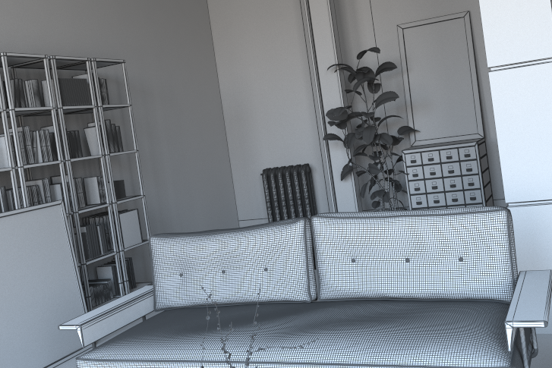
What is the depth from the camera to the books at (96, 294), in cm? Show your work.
Opposite edges: (97, 280), (97, 305)
Real size across the view: about 21.7 cm
Apparent size = 305 - 280 = 25 px
Focal length: about 670 px
Distance from the camera = focal length * real size / apparent size = 670 * 21.7 / 25 = 581.6 cm
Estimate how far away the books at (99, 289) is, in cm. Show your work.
Opposite edges: (89, 290), (113, 290)
Real size across the view: about 20.8 cm
Apparent size = 113 - 89 = 24 px
Distance from the camera = focal length * real size / apparent size = 670 * 20.8 / 24 = 580.7 cm
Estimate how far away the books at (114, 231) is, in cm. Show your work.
Opposite edges: (110, 211), (115, 250)
Real size across the view: about 36.2 cm
Apparent size = sqrt((115 - 110)^2 + (250 - 211)^2) = 39 px
Distance from the camera = focal length * real size / apparent size = 670 * 36.2 / 39 = 621.9 cm
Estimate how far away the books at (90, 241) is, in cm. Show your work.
Opposite edges: (88, 224), (92, 258)
Real size across the view: about 29.0 cm
Apparent size = sqrt((92 - 88)^2 + (258 - 224)^2) = 34 px
Distance from the camera = focal length * real size / apparent size = 670 * 29.0 / 34 = 571.5 cm
